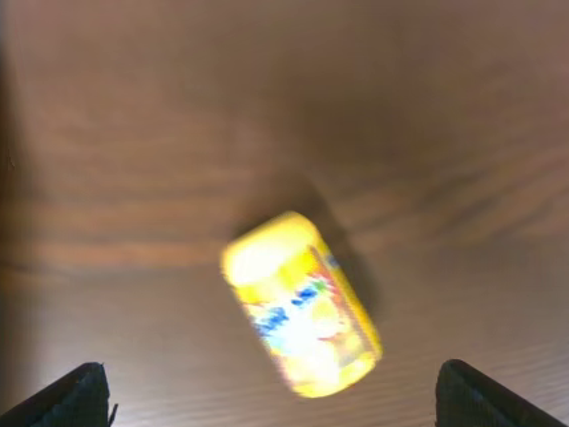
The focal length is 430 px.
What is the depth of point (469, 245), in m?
0.30
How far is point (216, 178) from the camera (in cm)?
28.1
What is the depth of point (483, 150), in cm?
30.6
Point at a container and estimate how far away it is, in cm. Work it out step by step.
Location: (283, 274)
Edges: (256, 229), (348, 385)
Size in the image = √((348 − 256)² + (385 − 229)²) = 181 px
Real size ≈ 9.5 cm
Distance = focal length × real size / size in the image = 430 × 9.5 / 181 = 22.6 cm
